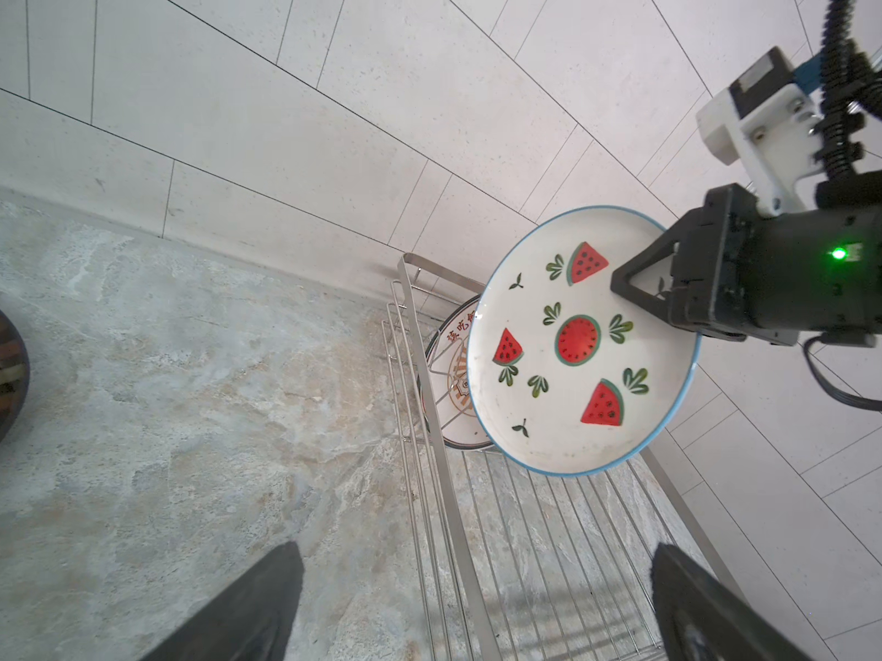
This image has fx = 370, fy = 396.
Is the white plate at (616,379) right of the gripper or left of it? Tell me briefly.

Right, judging by the image.

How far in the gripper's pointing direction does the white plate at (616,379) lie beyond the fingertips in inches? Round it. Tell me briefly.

7 inches from the fingertips.

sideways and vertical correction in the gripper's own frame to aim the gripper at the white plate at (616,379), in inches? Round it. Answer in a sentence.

It's 4 inches right and 2 inches down in the gripper's frame.

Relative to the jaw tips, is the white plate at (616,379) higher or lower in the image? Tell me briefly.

The white plate at (616,379) is higher in the image.

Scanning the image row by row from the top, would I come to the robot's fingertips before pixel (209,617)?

Yes.

